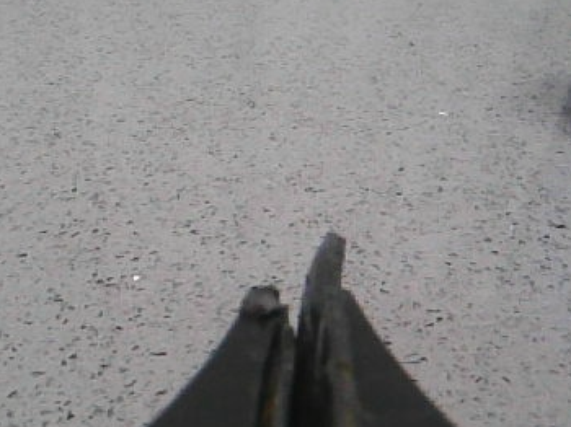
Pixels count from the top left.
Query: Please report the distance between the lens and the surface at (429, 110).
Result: I'd estimate 37.1 cm.
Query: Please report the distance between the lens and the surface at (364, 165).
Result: I'd estimate 32.1 cm.
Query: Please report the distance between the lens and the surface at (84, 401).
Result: I'd estimate 20.7 cm.
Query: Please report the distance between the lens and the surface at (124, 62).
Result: I'd estimate 41.0 cm.
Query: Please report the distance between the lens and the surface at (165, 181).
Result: I'd estimate 30.4 cm.
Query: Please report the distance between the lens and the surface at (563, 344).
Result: I'd estimate 22.9 cm.
